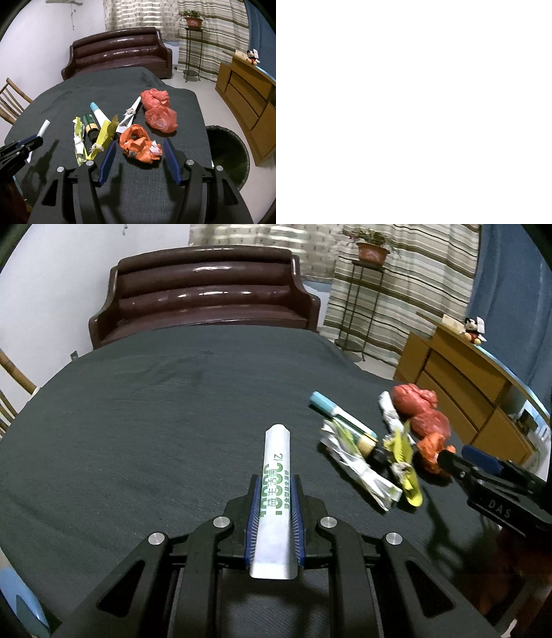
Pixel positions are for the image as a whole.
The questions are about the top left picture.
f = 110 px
Estimate depth: the brown sofa at 119,53. [millimeters]
Answer:
1665 mm
Tell me if the green bottle at 90,125 is nearer to the camera than 70 mm. Yes or no?
Answer:
No
What depth does the camera see the yellow wrapper at 103,136 at? [millimeters]
Answer:
146 mm
the plant stand at 189,72 vs the blue-capped tube at 98,112, which is further away
Answer:
The plant stand
Is it the knotted white wrapper at 129,113 or the black-lined trash bin at 226,151 that's farther from the camera?
Answer:
The black-lined trash bin
Please tell me whether the green-white wrapper at 78,139 or the orange crumpled bag at 139,144 is farther from the camera.
Answer:
The green-white wrapper
